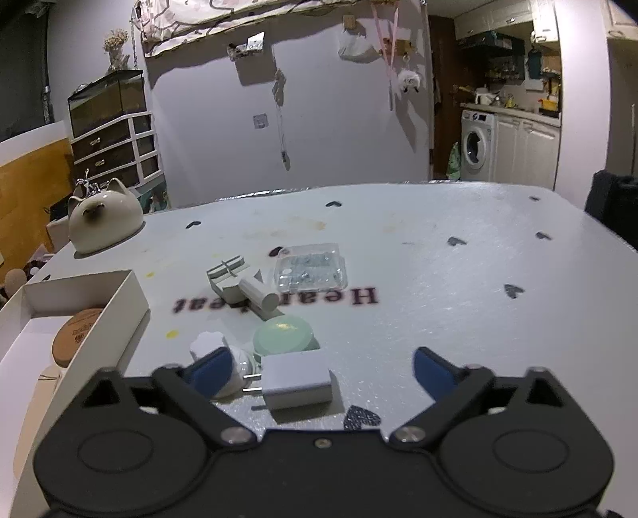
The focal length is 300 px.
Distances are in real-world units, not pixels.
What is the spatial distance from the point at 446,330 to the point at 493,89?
11.200 ft

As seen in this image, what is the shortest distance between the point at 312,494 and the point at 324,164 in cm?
118.4

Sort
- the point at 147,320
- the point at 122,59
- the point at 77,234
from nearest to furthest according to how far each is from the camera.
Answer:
the point at 147,320, the point at 77,234, the point at 122,59

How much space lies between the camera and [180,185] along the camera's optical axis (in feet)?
3.738

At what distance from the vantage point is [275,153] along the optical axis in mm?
1097

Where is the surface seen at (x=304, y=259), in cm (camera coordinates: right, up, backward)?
(-2.6, 2.1, -35.6)

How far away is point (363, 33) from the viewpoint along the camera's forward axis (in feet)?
2.680

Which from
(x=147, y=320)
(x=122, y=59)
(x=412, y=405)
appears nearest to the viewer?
(x=412, y=405)

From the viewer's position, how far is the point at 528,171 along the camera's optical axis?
1690 millimetres

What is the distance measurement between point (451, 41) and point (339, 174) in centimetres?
267.8

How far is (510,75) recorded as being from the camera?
6.587 ft

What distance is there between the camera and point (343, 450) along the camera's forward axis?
52mm

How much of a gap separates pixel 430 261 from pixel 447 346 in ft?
0.434

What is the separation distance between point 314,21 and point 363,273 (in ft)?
3.447

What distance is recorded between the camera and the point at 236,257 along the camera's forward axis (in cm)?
33.7

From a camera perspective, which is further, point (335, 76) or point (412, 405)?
point (335, 76)

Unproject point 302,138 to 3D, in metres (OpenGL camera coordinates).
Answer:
(-0.090, 0.537, -1.066)

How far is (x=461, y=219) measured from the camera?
16.52 inches

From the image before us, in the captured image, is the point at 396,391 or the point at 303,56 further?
the point at 303,56

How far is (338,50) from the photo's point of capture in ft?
2.833

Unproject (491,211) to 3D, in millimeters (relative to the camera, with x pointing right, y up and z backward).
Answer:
(280, 110, -438)

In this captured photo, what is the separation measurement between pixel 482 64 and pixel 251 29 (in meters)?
2.873

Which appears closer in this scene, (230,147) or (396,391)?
(396,391)
